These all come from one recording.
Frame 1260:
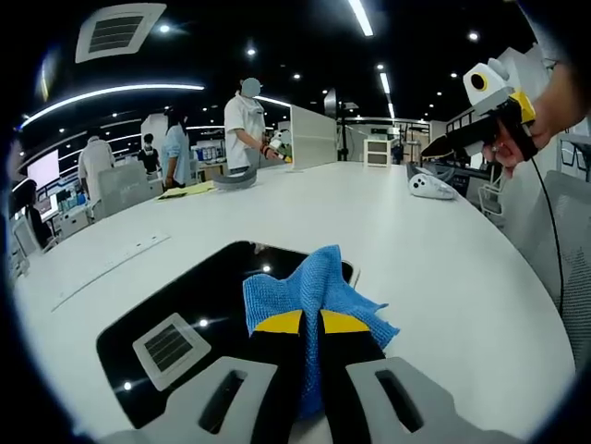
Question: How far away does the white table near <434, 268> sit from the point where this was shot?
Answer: 0.18 metres.

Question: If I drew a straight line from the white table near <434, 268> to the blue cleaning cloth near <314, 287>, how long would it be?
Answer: 0.14 metres.

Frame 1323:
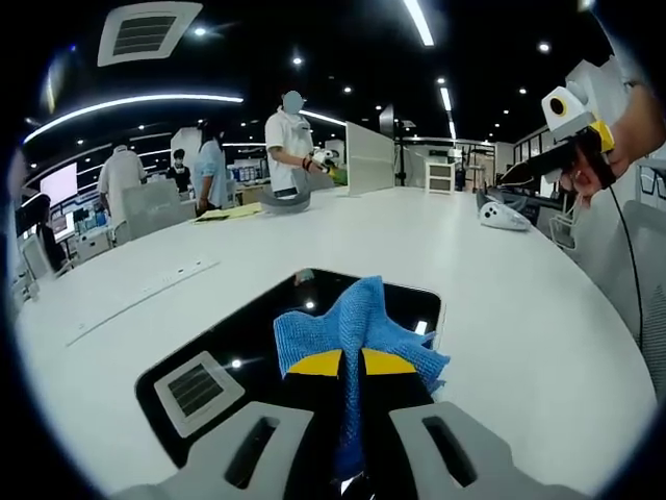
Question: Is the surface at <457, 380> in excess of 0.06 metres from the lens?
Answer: Yes.

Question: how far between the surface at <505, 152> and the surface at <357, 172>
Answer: 7.07 metres.

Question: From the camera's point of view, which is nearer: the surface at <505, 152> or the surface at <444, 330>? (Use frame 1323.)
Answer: The surface at <444, 330>.

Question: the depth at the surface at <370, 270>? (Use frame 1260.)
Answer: 0.19 metres.

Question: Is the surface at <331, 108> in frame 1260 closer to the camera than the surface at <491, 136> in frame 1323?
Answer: Yes.

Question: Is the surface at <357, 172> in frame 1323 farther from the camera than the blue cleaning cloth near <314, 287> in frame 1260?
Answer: Yes.

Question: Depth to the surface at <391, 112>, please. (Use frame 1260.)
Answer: 5.31 metres.

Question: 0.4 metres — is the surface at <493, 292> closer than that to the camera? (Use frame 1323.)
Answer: Yes.

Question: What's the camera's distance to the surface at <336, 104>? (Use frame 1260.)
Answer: 1.58 metres.

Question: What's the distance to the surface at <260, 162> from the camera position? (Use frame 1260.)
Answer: 1.47 metres.

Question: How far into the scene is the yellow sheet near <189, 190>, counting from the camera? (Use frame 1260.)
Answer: 0.70 metres.

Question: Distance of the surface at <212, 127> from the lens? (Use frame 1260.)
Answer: 4.99 metres.

